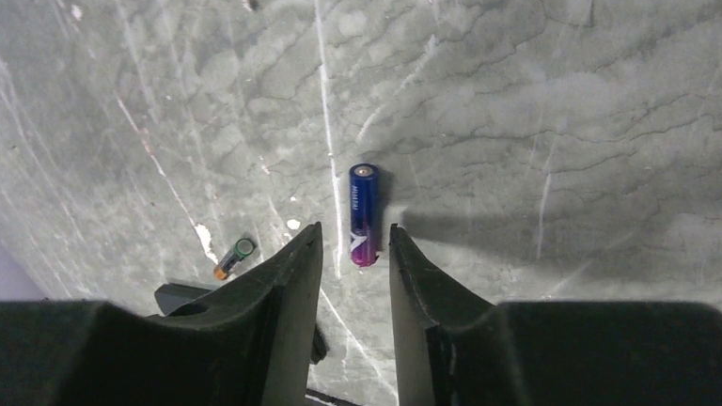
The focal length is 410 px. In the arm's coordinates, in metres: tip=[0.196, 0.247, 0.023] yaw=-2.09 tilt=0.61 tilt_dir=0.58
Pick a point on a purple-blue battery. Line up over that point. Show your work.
Purple-blue battery: pixel (364, 174)
Going straight down, the gripper lands at: (359, 228)
Offset right in the picture ≈ -0.001 m
Offset up in the picture ≈ 0.021 m
Picture right, in the arm's axes = (cos(yaw), sin(yaw)) = (cos(-2.09), sin(-2.09)) = (-0.496, -0.868)
Picture up, in the arm's axes = (-sin(yaw), cos(yaw)) = (0.868, -0.496)
Move = offset right · picture right + offset up · picture up = -0.001 · (-0.496, -0.868) + 0.021 · (0.868, -0.496) = (0.019, -0.010) m
Goal = tip + move = (0.196, 0.247) + (0.019, -0.010) = (0.215, 0.237) m
Distance to move = √(0.019² + (-0.010)²) = 0.021 m
Lined up already (within 0.02 m)? 0.021 ≥ 0.02, so no
